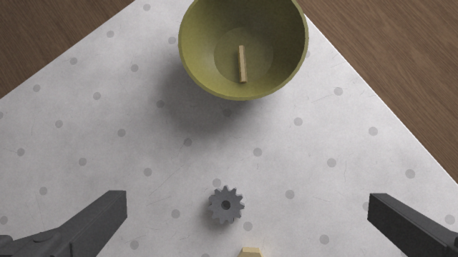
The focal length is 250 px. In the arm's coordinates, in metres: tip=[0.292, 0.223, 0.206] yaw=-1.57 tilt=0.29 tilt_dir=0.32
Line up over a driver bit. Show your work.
Driver bit: pixel (242, 64)
Going straight down, the gripper lands at: (249, 182)
Offset right in the picture ≈ -0.007 m
Offset up in the picture ≈ 0.114 m
Picture right, in the arm's axes = (cos(yaw), sin(yaw)) = (cos(-1.57), sin(-1.57)) = (0.001, -1.000)
Picture up, in the arm's axes = (-sin(yaw), cos(yaw)) = (1.000, 0.001)
Move = offset right × picture right + offset up × picture up = -0.007 × (0.001, -1.000) + 0.114 × (1.000, 0.001) = (0.114, 0.007) m
Target = tip + move = (0.292, 0.223) + (0.114, 0.007) = (0.406, 0.230) m
Distance to move = √(0.114² + 0.007²) = 0.114 m
Lined up already (within 0.02 m)? 0.114 ≥ 0.02, so no
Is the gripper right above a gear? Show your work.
Gear: pixel (222, 209)
Going straight down, the gripper lands at: (249, 182)
Offset right in the picture ≈ -0.024 m
Offset up in the picture ≈ -0.023 m
Picture right, in the arm's axes = (cos(yaw), sin(yaw)) = (cos(-1.57), sin(-1.57)) = (0.001, -1.000)
Picture up, in the arm's axes = (-sin(yaw), cos(yaw)) = (1.000, 0.001)
Move = offset right × picture right + offset up × picture up = -0.024 × (0.001, -1.000) + (-0.023) × (1.000, 0.001) = (-0.023, 0.024) m
Target = tip + move = (0.292, 0.223) + (-0.023, 0.024) = (0.269, 0.247) m
Distance to move = √((-0.023)² + 0.024²) = 0.033 m
Lined up (within 0.02 m)? 0.033 ≥ 0.02, so no
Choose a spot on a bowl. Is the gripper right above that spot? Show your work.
Bowl: pixel (249, 28)
Going straight down, the gripper lands at: (249, 182)
Offset right in the picture ≈ 0.000 m
Offset up in the picture ≈ 0.156 m
Picture right, in the arm's axes = (cos(yaw), sin(yaw)) = (cos(-1.57), sin(-1.57)) = (0.001, -1.000)
Picture up, in the arm's axes = (-sin(yaw), cos(yaw)) = (1.000, 0.001)
Move = offset right × picture right + offset up × picture up = 0.000 × (0.001, -1.000) + 0.156 × (1.000, 0.001) = (0.156, 0.000) m
Target = tip + move = (0.292, 0.223) + (0.156, 0.000) = (0.448, 0.223) m
Distance to move = √(0.156² + 0.000²) = 0.156 m
Lined up (within 0.02 m)? 0.156 ≥ 0.02, so no
